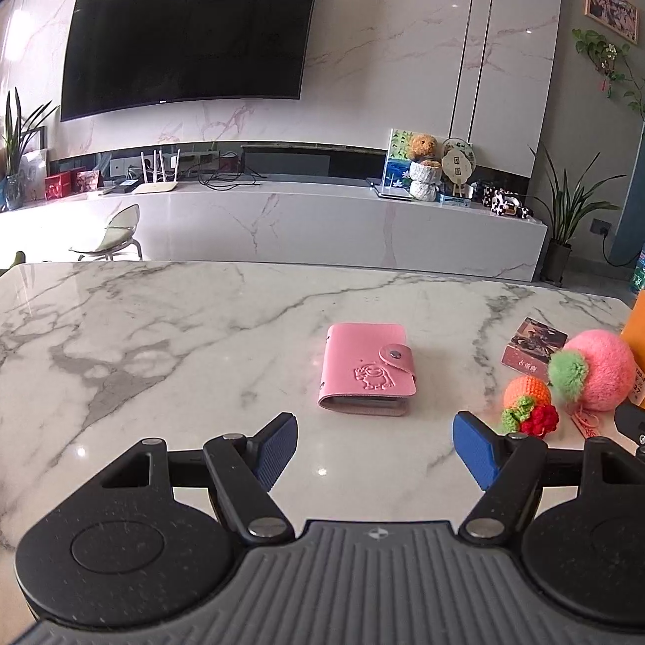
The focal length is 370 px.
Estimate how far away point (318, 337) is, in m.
0.365
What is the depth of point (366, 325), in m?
0.353
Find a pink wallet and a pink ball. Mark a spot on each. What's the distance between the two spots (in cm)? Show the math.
Pink wallet: pixel (368, 363), depth ≈ 30.5 cm
Pink ball: pixel (608, 356), depth ≈ 28.1 cm
Difference in the image plane ≈ 21.1 cm
Depth difference = 30.5 - 28.1 = 2.4 cm
Distance = sqrt(difference in the image plane^2 + depth difference^2) = sqrt(21.1^2 + 2.4^2) = 21.2 cm
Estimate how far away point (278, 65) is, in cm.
115.9
